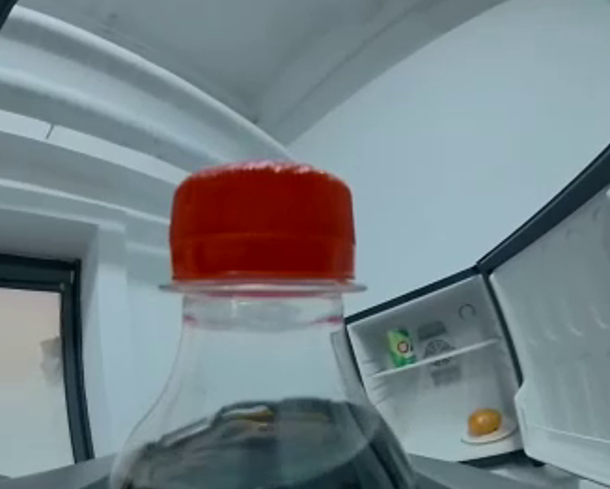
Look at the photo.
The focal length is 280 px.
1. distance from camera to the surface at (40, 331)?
71.4 cm
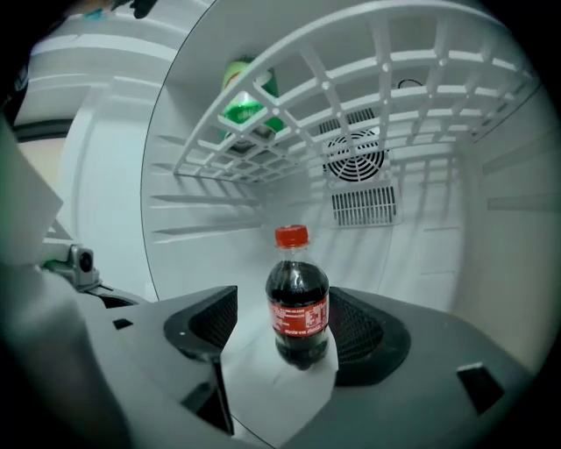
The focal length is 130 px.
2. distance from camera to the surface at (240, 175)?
18.8 cm
